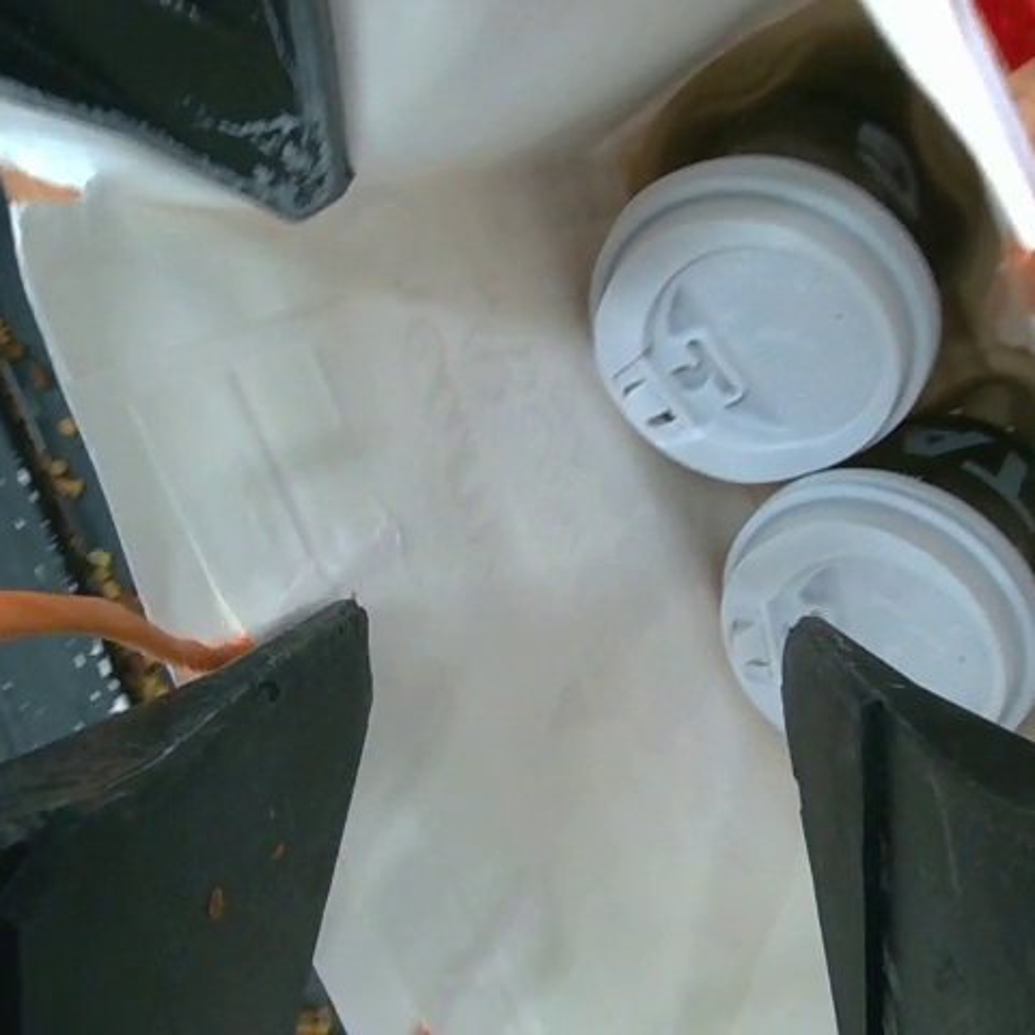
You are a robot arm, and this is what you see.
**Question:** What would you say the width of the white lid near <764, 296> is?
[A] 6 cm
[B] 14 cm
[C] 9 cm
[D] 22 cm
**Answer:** C

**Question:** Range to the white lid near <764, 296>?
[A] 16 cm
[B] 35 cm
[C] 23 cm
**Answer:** C

